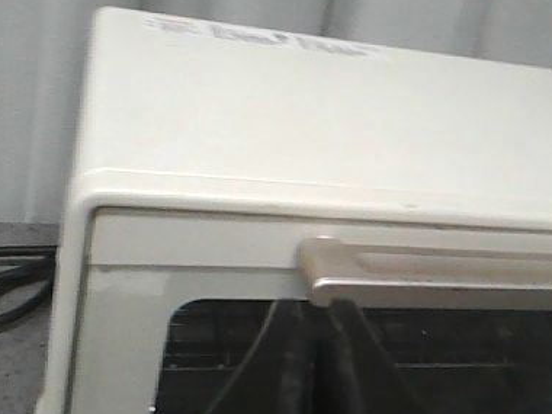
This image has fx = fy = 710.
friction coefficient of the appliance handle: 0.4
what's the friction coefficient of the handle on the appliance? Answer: the handle's friction coefficient is 0.4.
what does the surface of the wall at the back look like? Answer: it's pale grey with vertical ridges or folds running down it.
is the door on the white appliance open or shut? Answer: the door looks shut.
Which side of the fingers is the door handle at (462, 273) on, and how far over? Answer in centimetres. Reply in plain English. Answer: The left/right gap between the gripper fingers and the door handle at (462, 273) measures 5.7 centimetres right.
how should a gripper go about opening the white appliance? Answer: grip the handle and pull gently
